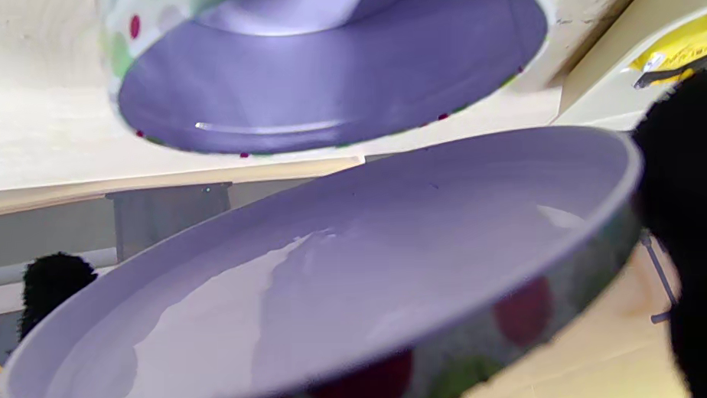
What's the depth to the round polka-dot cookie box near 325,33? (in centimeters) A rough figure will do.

19 centimetres

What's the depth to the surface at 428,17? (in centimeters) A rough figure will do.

17 centimetres

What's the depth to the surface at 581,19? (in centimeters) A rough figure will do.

27 centimetres

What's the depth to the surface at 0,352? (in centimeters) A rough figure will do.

35 centimetres

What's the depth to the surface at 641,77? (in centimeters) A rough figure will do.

33 centimetres

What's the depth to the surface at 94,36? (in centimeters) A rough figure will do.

19 centimetres

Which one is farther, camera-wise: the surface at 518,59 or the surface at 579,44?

The surface at 579,44

